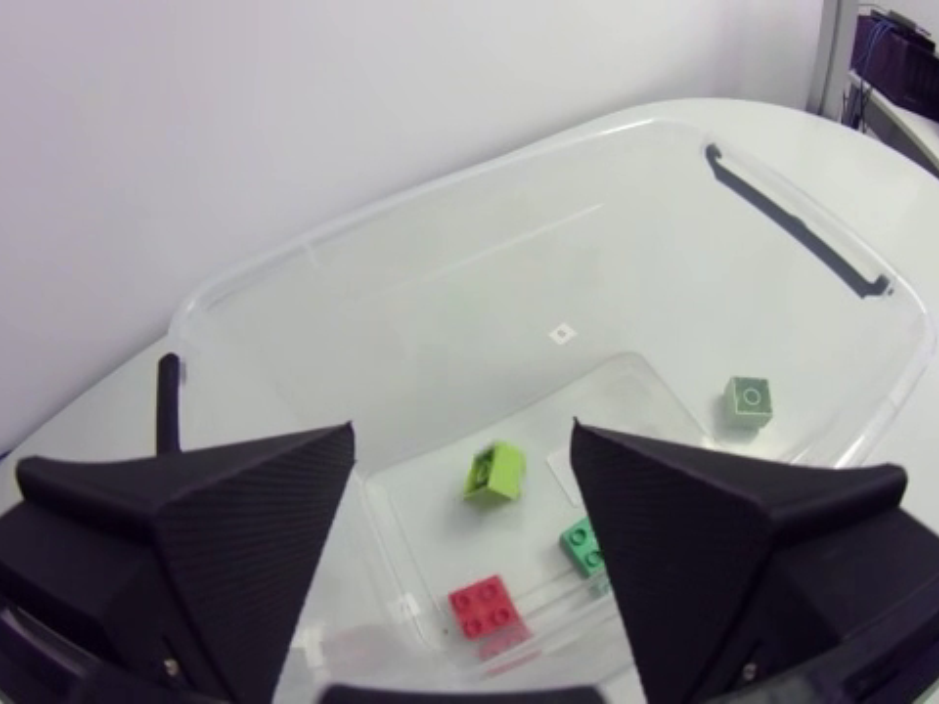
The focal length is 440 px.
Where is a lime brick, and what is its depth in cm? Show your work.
Location: (493, 472)
Opposite edges: (469, 469), (526, 472)
Size in the image = sqrt((526 - 469)^2 + (472 - 469)^2) = 57 px
Physical size: about 3.5 cm
Depth = focal length * physical size / size in the image = 440 * 3.5 / 57 = 27.0 cm
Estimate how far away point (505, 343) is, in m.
0.261
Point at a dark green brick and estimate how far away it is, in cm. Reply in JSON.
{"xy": [752, 399], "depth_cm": 26.0}
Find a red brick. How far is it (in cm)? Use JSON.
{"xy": [488, 607], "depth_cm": 20.6}
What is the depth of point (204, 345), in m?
0.163
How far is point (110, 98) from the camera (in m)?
0.265
